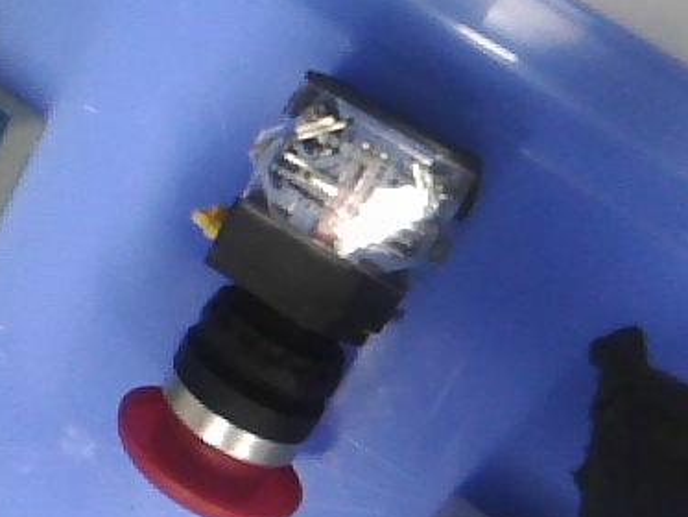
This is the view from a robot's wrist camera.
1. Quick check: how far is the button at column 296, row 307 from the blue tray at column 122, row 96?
2.5 inches
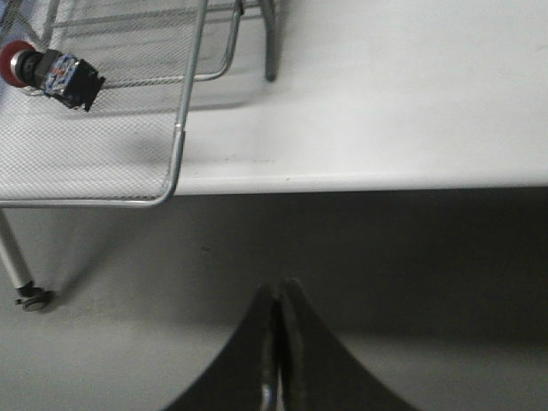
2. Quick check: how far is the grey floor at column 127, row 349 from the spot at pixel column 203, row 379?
48.7 inches
